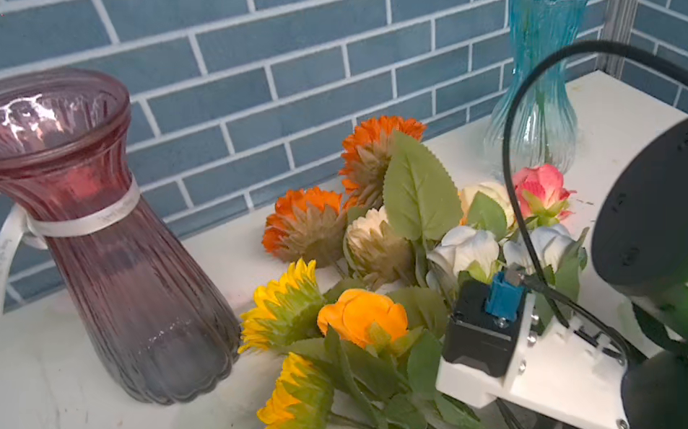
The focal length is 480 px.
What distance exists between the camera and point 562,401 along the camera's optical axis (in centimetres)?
18.0

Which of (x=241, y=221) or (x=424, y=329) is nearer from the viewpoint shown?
(x=424, y=329)

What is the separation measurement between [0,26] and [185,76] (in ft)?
0.421

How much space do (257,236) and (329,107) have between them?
6.72 inches

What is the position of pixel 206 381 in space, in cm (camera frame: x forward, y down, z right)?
(42.2, 13.1, -10.9)

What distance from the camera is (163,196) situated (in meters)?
0.585

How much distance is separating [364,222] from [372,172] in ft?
0.233

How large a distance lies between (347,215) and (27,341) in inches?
11.99

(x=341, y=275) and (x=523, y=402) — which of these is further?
(x=341, y=275)

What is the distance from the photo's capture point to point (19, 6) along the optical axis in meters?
0.471

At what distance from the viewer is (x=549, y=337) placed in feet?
0.636

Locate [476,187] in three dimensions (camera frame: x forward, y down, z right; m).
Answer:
(0.488, -0.026, 0.135)

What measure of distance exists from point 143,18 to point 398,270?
296 millimetres

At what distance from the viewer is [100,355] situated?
40.8 centimetres

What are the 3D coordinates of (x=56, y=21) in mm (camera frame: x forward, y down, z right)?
(486, -131, -211)

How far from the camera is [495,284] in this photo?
0.197 meters

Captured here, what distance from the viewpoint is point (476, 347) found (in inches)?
7.54

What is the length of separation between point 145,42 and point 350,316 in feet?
0.996

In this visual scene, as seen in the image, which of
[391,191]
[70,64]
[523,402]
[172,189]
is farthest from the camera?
[172,189]

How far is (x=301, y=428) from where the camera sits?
0.336 meters

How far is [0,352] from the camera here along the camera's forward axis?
1.661 ft

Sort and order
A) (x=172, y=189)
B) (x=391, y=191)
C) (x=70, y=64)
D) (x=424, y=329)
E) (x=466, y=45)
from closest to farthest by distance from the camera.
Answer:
(x=424, y=329) < (x=391, y=191) < (x=70, y=64) < (x=172, y=189) < (x=466, y=45)
